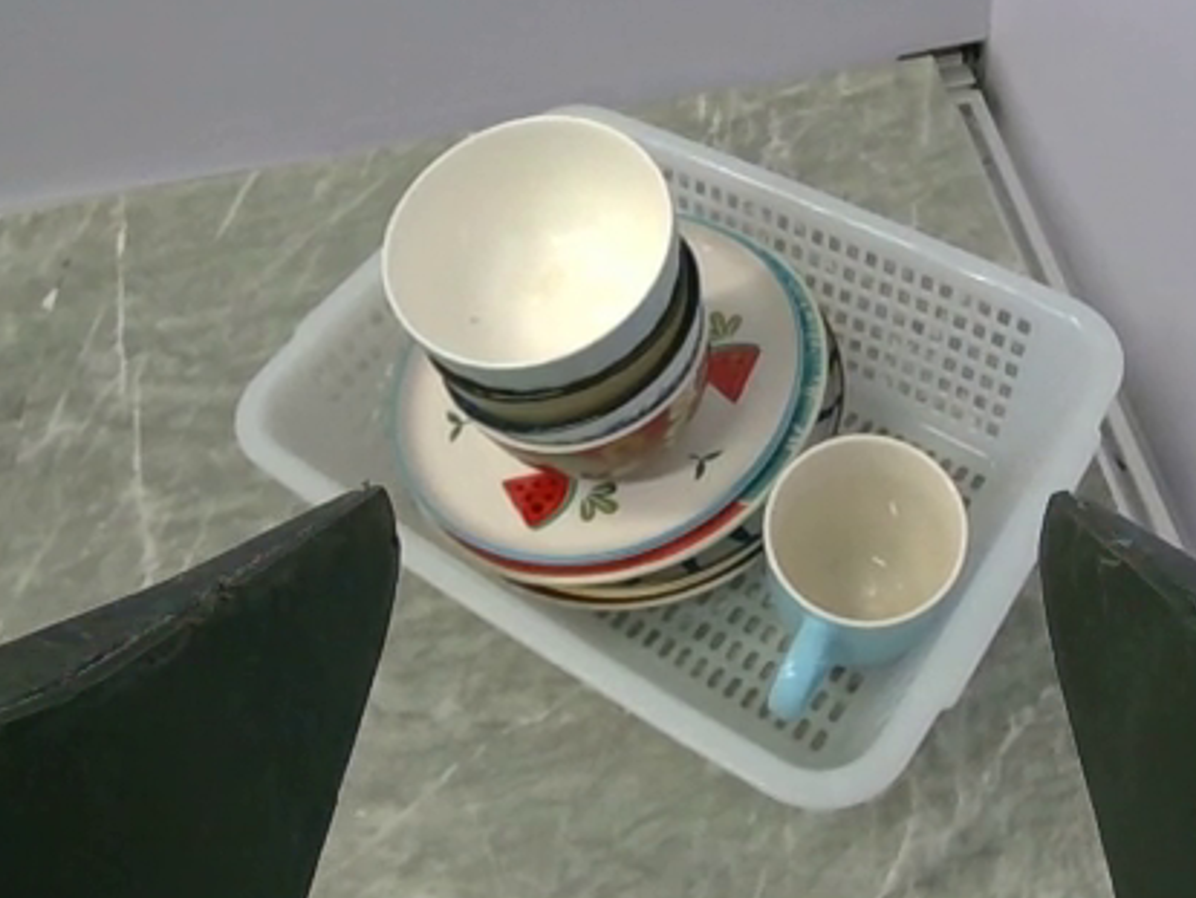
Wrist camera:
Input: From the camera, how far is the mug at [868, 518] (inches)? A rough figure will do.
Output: 19 inches
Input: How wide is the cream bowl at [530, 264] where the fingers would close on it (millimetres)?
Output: 114 millimetres
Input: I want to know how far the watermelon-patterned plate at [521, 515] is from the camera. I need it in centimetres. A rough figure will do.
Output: 52 centimetres
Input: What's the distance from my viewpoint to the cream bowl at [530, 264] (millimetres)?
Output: 455 millimetres
